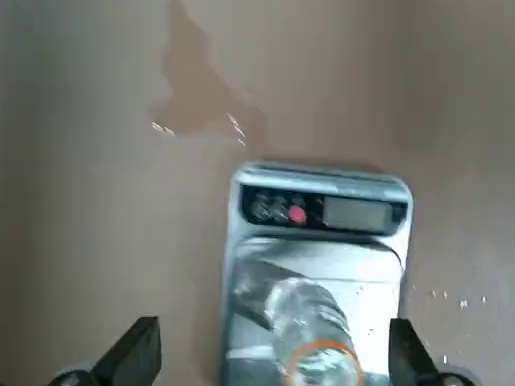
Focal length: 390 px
How far do I need to slide sideways to line up with the balance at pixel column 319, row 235? Round it. Answer in a sentence.
=> The side offset from the fingertips to the balance works out to 0.02 metres right.
remaining fingertip advance to the balance? Round it. Answer in a sentence.
=> Counting only the direction the gripper points, the balance is ahead of the jaw tips by 0.17 metres.
